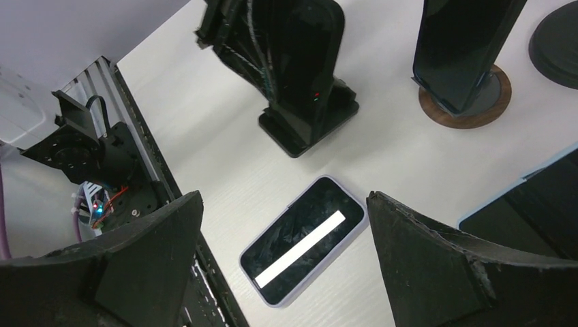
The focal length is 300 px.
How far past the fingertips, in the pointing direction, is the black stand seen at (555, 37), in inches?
Approx. 8.9 in.
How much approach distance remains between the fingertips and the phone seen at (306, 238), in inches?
Something like 2.5 in.
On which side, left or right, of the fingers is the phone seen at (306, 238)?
Going by the photo, right.
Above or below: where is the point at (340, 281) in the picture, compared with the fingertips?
The point at (340, 281) appears below the fingertips in the picture.
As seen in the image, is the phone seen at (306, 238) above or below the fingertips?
In the image, the phone seen at (306, 238) is below the fingertips.
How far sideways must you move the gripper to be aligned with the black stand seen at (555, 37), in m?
0.291 m right, roughly.
